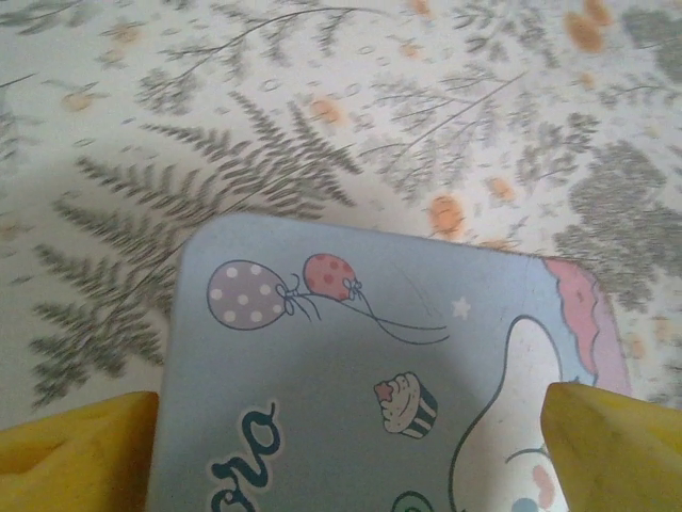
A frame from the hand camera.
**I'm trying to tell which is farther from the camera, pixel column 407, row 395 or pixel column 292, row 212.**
pixel column 292, row 212

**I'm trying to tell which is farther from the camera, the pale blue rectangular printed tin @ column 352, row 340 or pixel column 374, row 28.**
pixel column 374, row 28

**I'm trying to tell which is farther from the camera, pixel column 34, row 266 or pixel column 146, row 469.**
pixel column 34, row 266

